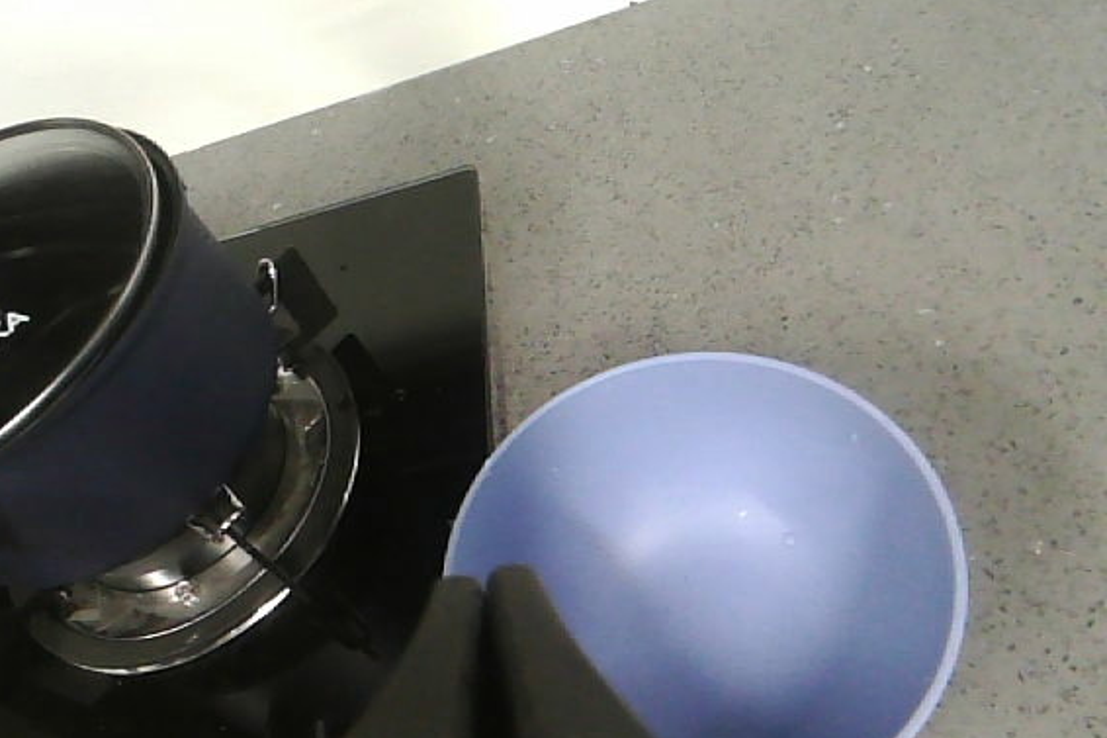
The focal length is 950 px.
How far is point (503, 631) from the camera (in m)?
0.096
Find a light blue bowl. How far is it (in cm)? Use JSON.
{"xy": [740, 539], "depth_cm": 34.5}
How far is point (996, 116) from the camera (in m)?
0.433
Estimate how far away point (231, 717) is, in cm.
37.7
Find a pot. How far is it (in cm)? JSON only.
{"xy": [65, 353], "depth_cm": 30.4}
